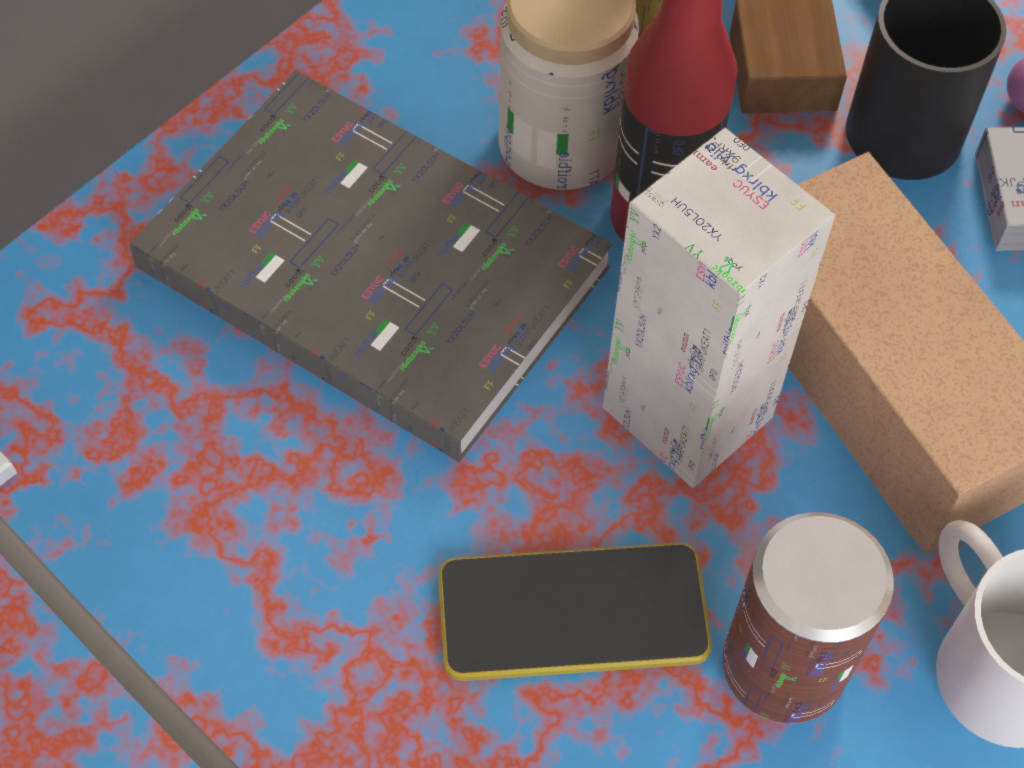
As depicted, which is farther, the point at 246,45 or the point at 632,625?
the point at 246,45

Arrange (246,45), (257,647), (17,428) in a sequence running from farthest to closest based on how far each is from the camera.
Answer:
(246,45) → (17,428) → (257,647)

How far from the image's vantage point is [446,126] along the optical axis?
107.3 centimetres

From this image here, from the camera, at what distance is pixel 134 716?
0.88m

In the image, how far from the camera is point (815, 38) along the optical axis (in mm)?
1070

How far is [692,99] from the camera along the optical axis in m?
0.90

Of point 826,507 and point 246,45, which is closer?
point 826,507

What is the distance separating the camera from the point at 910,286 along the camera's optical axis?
927 millimetres

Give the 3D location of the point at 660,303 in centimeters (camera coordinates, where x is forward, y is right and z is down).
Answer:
(84.0, 7.4, -4.0)

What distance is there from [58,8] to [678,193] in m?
0.50

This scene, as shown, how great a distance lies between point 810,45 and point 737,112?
61 mm

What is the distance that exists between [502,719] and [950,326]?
0.32 meters

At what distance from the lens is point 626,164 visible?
97.3cm

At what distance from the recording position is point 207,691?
0.88 m

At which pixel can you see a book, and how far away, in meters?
(374, 261), 0.991 meters

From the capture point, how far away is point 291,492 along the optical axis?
941mm

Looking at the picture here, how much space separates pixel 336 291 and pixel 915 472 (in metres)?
0.34

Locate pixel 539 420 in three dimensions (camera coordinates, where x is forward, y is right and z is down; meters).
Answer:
(0.967, 0.016, 0.021)

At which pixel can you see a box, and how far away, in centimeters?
(911,360), 90.4 centimeters
